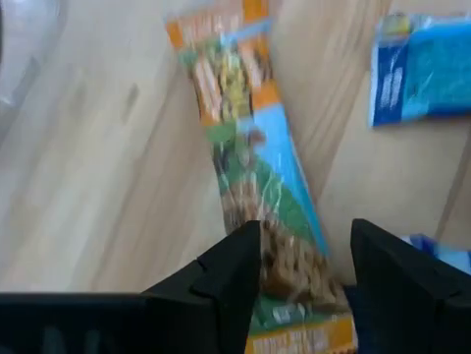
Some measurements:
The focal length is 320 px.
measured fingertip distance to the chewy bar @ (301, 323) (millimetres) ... 30
